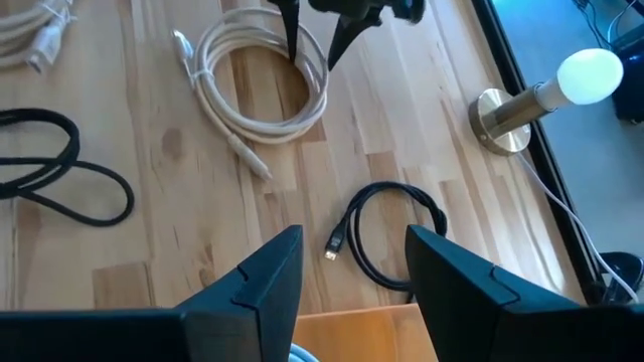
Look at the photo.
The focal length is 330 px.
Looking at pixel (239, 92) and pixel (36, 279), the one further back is pixel (239, 92).
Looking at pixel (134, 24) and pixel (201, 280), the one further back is pixel (134, 24).
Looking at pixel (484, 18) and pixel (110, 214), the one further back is pixel (484, 18).
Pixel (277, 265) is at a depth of 74 millimeters.
